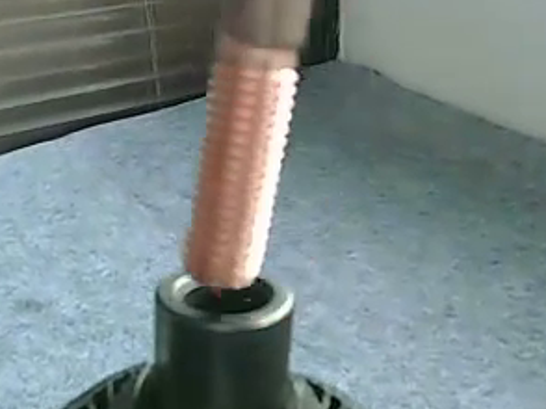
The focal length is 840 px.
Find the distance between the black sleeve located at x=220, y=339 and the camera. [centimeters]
10.3cm
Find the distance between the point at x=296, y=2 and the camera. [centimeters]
10.0cm
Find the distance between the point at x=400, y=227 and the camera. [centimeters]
53.9cm
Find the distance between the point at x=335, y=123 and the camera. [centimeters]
70.0cm
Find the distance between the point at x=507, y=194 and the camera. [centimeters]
57.4cm
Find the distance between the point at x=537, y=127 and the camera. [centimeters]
65.6cm
